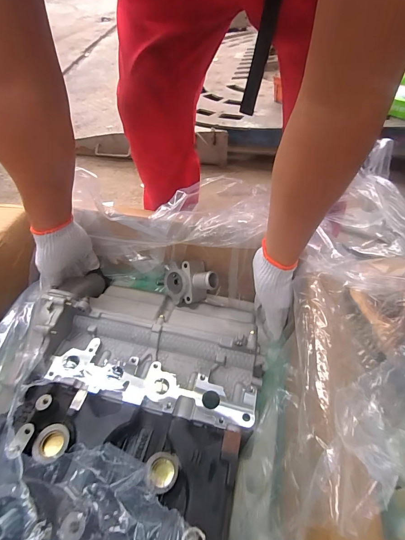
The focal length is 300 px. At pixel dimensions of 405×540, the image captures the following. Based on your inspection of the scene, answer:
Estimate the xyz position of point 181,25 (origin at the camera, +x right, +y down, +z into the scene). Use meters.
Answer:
(-0.032, -0.377, 0.433)

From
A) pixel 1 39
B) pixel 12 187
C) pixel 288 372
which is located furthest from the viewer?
pixel 12 187

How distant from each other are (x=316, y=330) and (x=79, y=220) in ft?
1.41

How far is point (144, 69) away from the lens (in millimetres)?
466

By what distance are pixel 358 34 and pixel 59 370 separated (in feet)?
1.75

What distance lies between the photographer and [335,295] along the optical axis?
0.43m

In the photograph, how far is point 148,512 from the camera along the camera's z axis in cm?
32.5

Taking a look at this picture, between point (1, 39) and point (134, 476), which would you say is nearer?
point (1, 39)

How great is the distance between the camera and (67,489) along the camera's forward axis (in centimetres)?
34.1

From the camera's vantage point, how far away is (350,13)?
19.4 centimetres

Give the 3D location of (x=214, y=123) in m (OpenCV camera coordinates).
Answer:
(0.053, -0.618, 1.211)

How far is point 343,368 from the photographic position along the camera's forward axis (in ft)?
1.17

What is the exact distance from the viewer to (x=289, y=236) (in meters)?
0.37

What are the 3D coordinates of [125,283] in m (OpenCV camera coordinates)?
(-0.162, 0.027, 0.629)

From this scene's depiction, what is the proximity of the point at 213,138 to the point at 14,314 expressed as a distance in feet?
3.30

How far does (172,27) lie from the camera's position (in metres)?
0.43

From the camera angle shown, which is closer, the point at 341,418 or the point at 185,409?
the point at 341,418

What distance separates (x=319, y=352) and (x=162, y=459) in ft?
0.78

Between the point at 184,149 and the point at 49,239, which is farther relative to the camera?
the point at 184,149

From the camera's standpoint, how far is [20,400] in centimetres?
40.4

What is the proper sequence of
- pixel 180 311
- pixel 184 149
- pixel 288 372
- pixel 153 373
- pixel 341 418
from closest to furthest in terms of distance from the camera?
pixel 341 418 → pixel 288 372 → pixel 153 373 → pixel 180 311 → pixel 184 149

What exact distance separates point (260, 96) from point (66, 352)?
1.43 meters

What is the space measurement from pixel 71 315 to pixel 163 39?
47.7cm
